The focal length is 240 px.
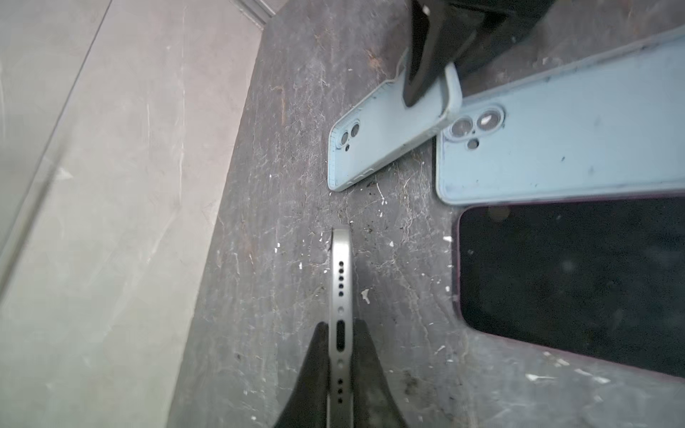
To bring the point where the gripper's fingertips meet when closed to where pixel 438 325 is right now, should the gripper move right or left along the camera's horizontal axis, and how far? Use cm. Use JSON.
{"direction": "right", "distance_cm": 6.6}

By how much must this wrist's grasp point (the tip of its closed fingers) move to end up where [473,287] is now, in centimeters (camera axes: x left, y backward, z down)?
(-8.2, -5.5, -0.2)

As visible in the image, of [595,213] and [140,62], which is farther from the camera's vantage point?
[140,62]

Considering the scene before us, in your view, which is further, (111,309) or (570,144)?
(111,309)

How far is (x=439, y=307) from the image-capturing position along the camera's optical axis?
0.540 feet

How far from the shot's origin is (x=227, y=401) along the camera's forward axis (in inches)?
11.25

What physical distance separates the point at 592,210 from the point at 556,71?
0.294 feet

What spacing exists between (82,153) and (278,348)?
1.266ft

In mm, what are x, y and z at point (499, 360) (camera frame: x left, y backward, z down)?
(-90, -138, 85)

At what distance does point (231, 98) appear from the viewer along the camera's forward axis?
51.9cm

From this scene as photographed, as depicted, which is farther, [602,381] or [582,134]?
[582,134]

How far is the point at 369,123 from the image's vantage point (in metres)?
0.227

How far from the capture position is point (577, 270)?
0.401 feet

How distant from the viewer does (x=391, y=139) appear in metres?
0.192

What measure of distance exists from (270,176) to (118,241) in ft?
0.837

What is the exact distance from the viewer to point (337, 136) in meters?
0.264

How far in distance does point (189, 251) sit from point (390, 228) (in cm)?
40.1

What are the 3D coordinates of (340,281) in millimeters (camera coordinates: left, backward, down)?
(0, -84, 26)

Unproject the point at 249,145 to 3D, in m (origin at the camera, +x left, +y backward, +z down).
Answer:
(0.168, -0.435, -0.097)

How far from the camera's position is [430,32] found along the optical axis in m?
0.132

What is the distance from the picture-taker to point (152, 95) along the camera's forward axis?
0.414m

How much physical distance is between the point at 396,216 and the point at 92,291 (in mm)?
443

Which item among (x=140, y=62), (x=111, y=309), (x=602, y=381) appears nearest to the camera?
(x=602, y=381)

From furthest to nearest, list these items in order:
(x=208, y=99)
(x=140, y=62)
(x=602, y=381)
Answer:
(x=208, y=99), (x=140, y=62), (x=602, y=381)

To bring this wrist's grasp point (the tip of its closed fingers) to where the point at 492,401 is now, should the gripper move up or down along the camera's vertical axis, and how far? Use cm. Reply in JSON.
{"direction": "down", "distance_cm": 5.4}

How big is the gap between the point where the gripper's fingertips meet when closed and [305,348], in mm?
162

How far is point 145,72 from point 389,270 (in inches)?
19.84
